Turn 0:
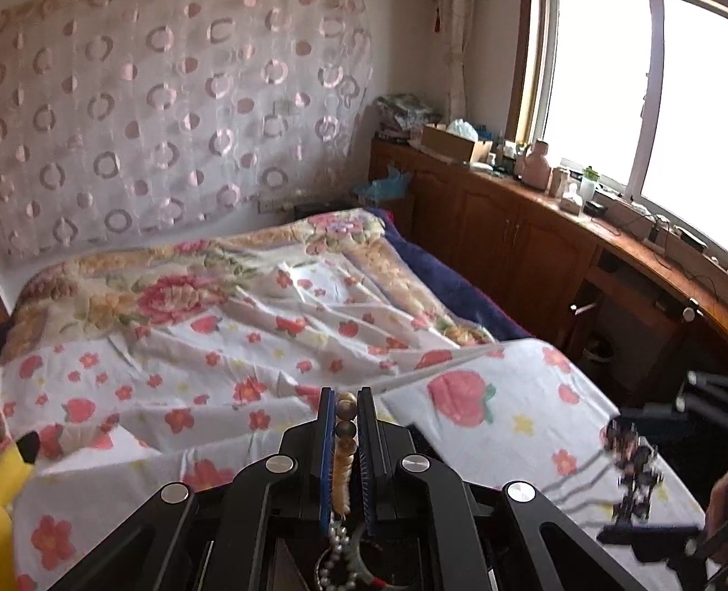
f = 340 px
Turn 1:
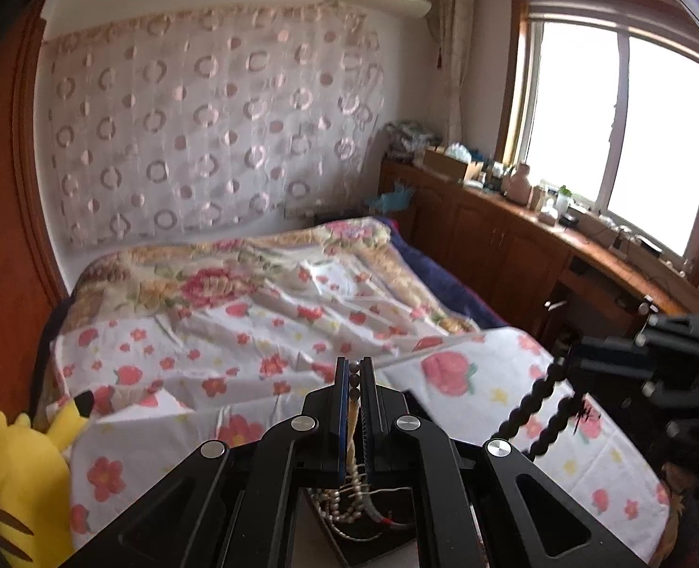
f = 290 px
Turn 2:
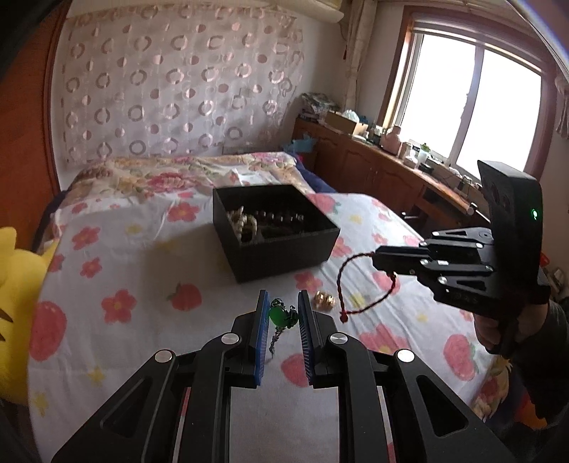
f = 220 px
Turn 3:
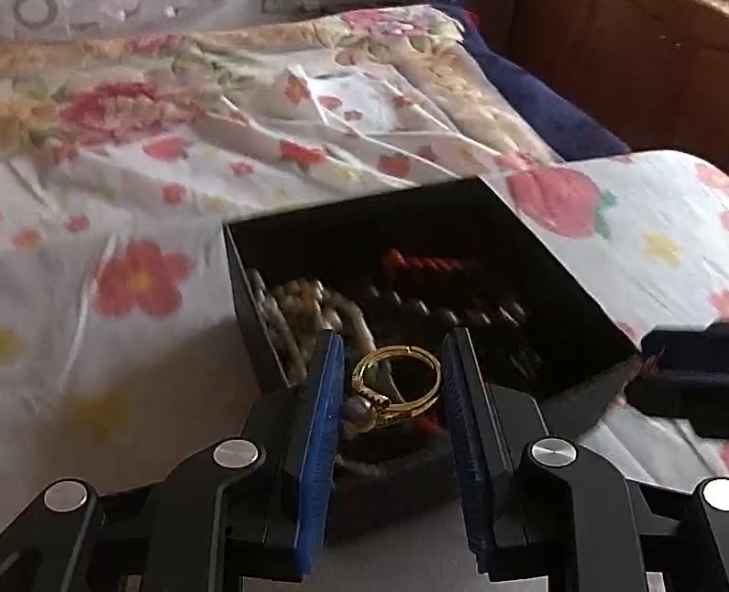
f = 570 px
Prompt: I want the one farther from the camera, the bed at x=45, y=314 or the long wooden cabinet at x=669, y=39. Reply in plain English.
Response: Comparing how far the bed at x=45, y=314 and the long wooden cabinet at x=669, y=39 are from the camera, the farther is the long wooden cabinet.

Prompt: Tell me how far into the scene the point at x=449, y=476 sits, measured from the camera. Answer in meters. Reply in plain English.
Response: From the lens, the point at x=449, y=476 is about 0.2 meters away.

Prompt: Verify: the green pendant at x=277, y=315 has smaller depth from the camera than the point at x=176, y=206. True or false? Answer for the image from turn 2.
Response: True.

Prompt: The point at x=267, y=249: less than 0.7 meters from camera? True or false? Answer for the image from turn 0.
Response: False.

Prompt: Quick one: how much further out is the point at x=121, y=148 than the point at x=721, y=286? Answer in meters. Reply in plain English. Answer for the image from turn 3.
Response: The range offset of the point at x=121, y=148 beyond the point at x=721, y=286 is 0.5 meters.

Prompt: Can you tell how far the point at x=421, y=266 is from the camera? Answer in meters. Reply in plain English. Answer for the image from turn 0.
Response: The point at x=421, y=266 has a depth from the camera of 1.1 meters.

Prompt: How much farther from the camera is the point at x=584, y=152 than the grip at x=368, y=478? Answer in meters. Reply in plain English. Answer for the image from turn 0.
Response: Relative to the grip at x=368, y=478, the point at x=584, y=152 is further back by 1.3 meters.

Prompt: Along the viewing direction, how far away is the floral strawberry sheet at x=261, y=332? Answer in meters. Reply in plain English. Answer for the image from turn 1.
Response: The floral strawberry sheet at x=261, y=332 appears at a camera distance of 0.7 meters.

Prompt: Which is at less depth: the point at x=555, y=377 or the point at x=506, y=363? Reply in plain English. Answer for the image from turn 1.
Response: The nearer to the camera, of the point at x=555, y=377 and the point at x=506, y=363, is the point at x=555, y=377.

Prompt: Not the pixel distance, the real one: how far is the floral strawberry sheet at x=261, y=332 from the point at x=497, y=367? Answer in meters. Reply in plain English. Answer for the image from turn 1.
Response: distance from the floral strawberry sheet at x=261, y=332 to the point at x=497, y=367 is roughly 0.6 meters

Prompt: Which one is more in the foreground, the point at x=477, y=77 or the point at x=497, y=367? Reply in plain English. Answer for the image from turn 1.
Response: Checking the point at x=477, y=77 against the point at x=497, y=367, the one with less depth is the point at x=497, y=367.

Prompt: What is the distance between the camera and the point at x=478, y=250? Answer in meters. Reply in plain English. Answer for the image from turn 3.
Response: The range from the camera to the point at x=478, y=250 is 0.3 meters.

